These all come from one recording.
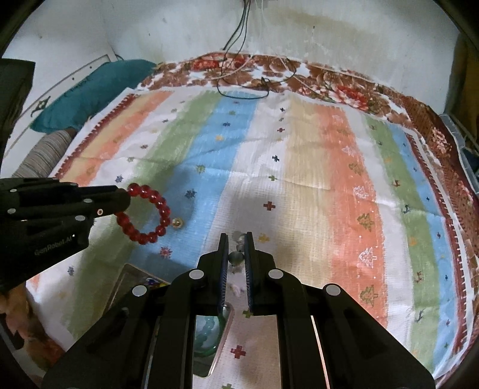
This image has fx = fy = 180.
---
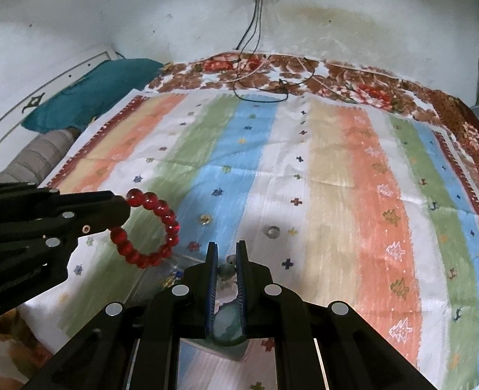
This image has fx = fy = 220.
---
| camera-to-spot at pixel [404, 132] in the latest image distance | 51.1 cm |
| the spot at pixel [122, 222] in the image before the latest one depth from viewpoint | 14.0 cm |
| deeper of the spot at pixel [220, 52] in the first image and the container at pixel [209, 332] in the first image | the spot at pixel [220, 52] in the first image |
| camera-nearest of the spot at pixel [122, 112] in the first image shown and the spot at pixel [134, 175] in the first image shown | the spot at pixel [134, 175] in the first image shown |
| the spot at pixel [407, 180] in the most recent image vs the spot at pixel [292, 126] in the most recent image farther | the spot at pixel [292, 126] in the most recent image |
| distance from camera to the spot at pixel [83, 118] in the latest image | 60.1 cm |
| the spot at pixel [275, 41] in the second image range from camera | 77.7 cm |
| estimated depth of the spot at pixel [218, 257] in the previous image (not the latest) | 9.3 cm |
